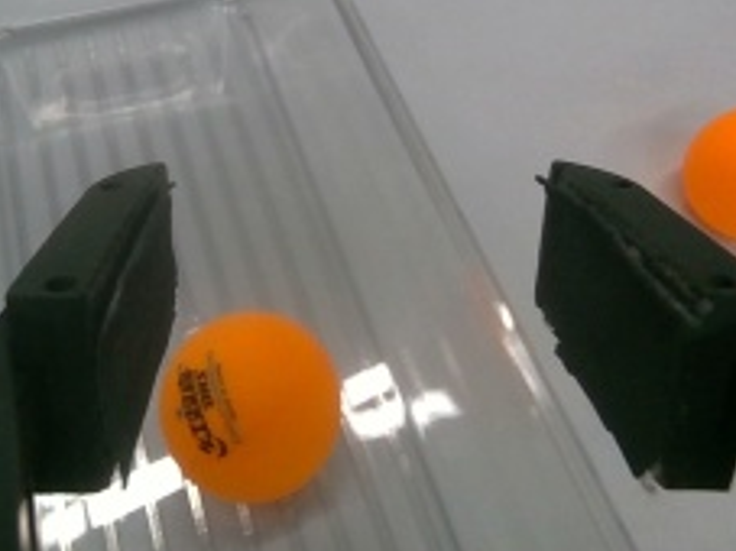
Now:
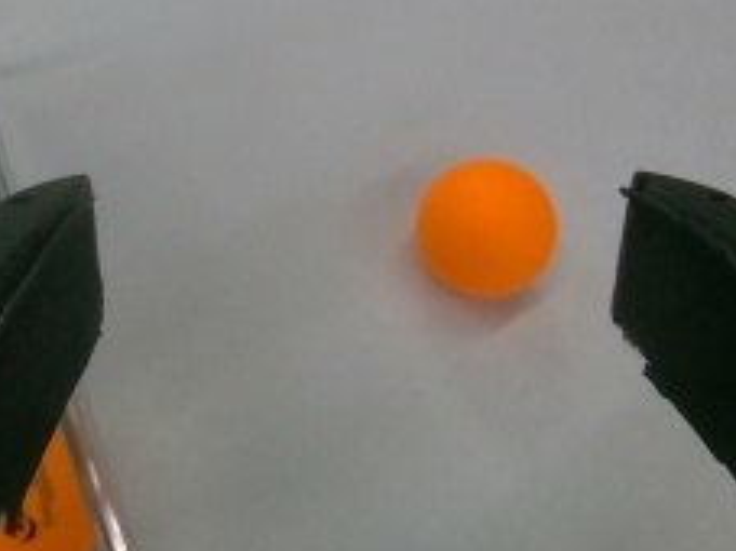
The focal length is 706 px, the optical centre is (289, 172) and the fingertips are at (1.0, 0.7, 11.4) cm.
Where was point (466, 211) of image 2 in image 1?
out of view
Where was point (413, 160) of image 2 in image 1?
[688, 101]
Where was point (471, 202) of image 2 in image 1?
out of view
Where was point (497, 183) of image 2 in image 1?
out of view
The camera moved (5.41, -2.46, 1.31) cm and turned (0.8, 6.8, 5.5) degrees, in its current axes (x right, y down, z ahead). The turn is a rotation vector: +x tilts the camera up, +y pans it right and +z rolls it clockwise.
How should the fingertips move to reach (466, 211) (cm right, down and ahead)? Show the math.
Match in image 1: out of view, so can't triangulate
Depth by eye ≈ 19.3 cm
Right of the camera = (x - centre x) · depth / focal length = (466 - 289) · 19.3 / 706 = 4.8 cm
Down from the camera = (y - centre y) · depth / focal length = (211 - 172) · 19.3 / 706 = 1.1 cm
Offset = (right, down, depth) - fingertips = (4.8, 1.1, 19.3) - (1.0, 0.7, 11.4) = (3.8, 0.4, 7.9) cm
If I closed now, would that point be between the fingertips? no
